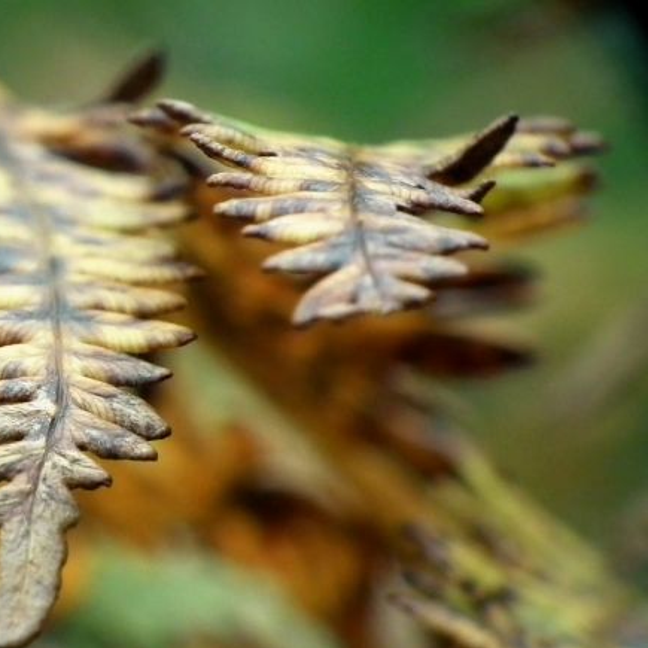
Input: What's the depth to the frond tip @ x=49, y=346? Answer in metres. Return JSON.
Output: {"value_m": 0.221}
